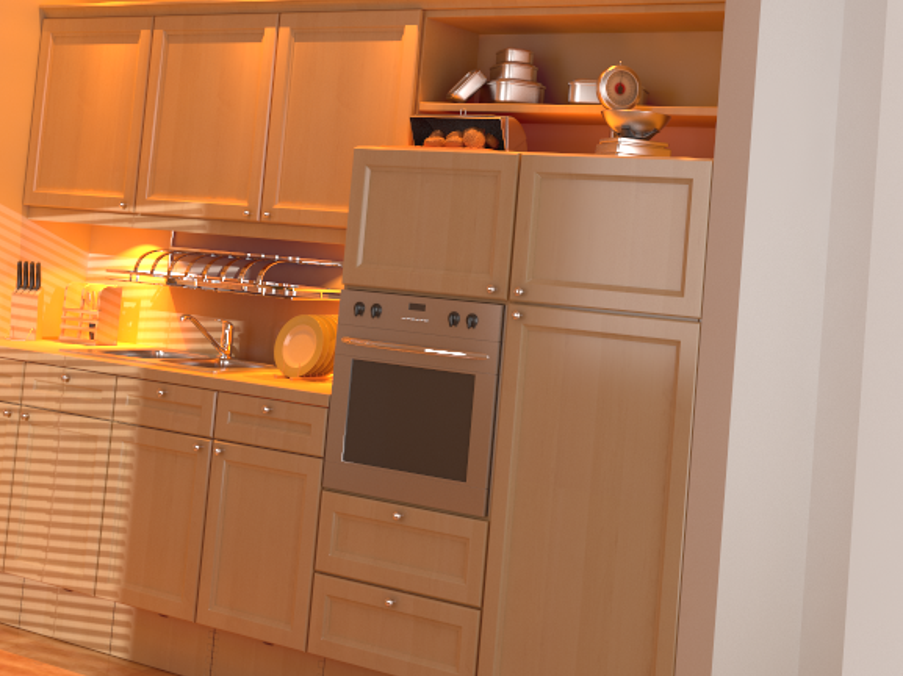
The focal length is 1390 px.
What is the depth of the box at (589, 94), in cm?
428.8
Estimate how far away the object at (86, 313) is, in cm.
522.7
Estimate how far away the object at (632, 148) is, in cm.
386.7
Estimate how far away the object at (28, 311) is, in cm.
516.2
